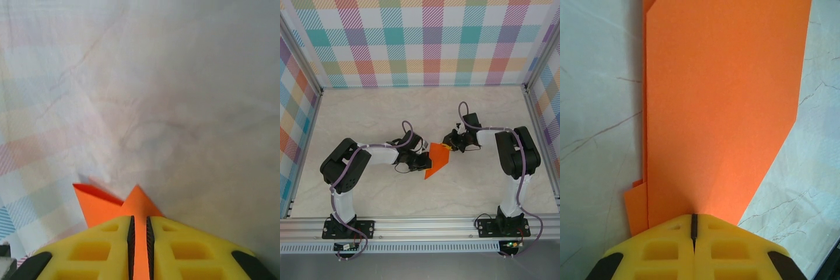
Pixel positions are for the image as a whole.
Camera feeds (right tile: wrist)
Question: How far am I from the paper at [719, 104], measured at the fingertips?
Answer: ~0.05 metres

